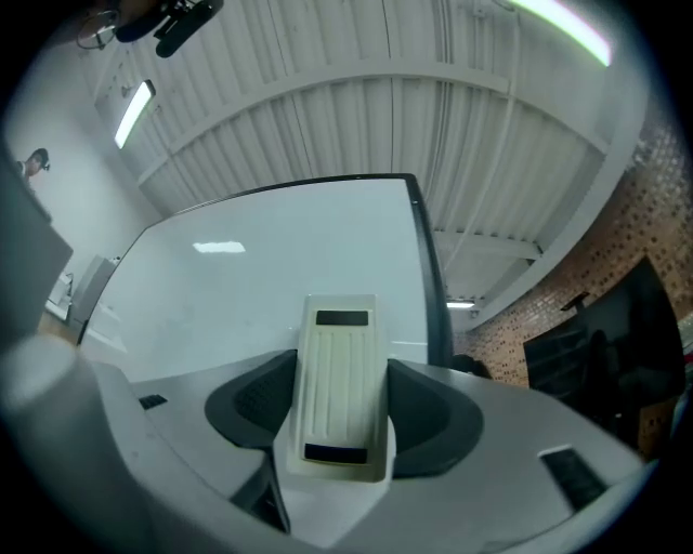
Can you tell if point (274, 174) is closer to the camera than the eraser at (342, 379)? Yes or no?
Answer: no
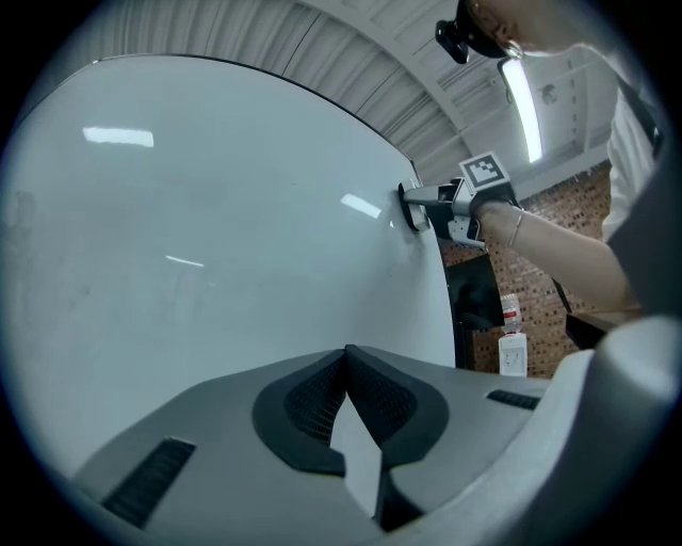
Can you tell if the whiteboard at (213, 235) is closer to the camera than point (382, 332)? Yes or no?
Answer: yes
